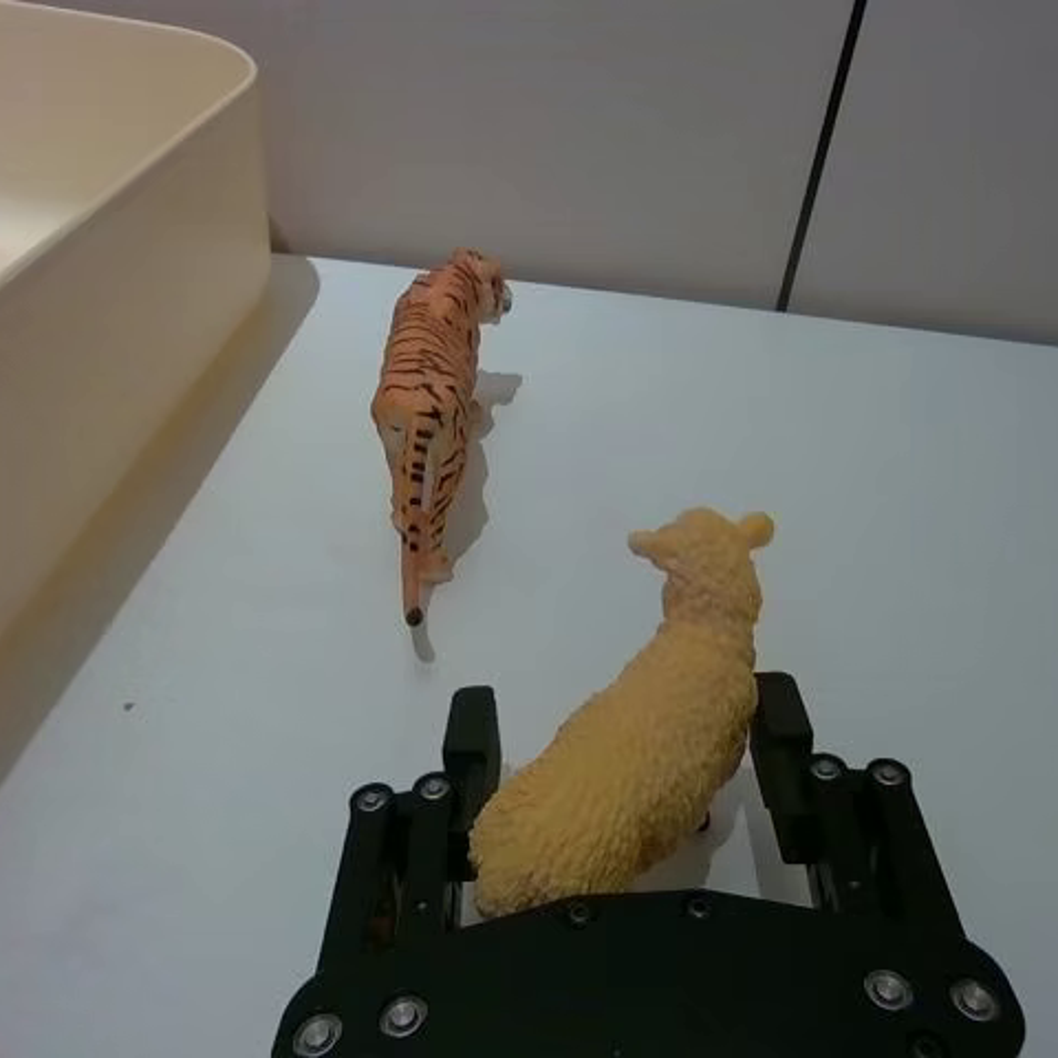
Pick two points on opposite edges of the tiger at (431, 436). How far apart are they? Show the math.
Actual span ≈ 2.3 cm
Edge pixels: (376, 424), (468, 444)
Apparent span = √((468 - 376)² + (444 - 424)²) = 94 px
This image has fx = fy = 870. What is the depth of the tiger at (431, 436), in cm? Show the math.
Distance from the camera = focal length · actual span / apparent span = 870 · 2.3 / 94 = 21.3 cm
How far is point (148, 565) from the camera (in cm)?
22.6
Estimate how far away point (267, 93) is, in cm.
32.2
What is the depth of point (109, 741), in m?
0.19
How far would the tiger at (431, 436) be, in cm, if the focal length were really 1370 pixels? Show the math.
Distance from the camera = focal length · actual span / apparent span = 1370 · 2.3 / 94 = 33.5 cm
